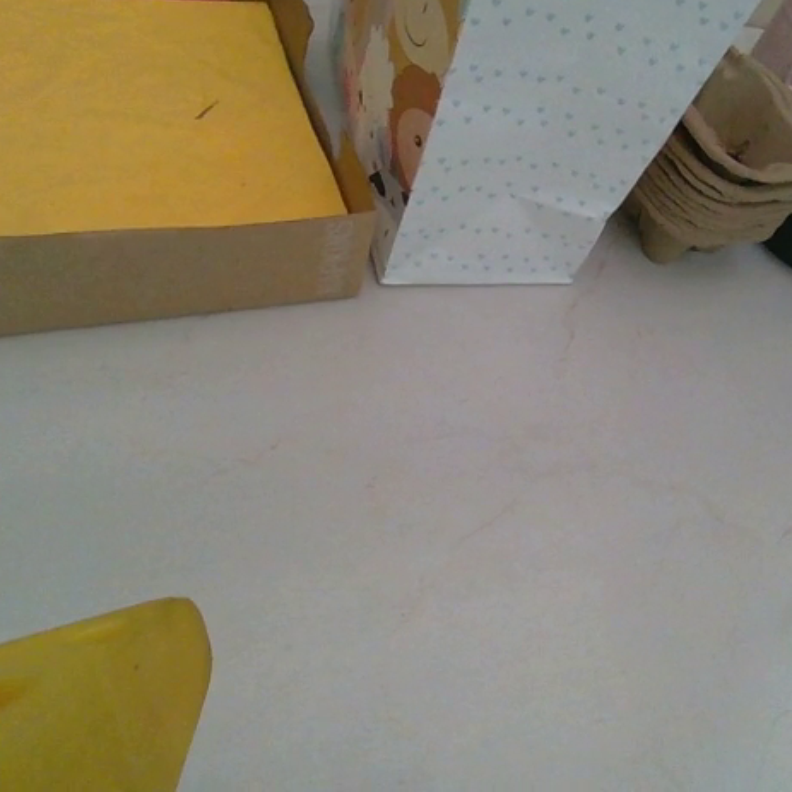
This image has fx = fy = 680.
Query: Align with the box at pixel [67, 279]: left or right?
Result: Left, I think.
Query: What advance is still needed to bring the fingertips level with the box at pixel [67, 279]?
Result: 17.5 centimeters along the approach axis.
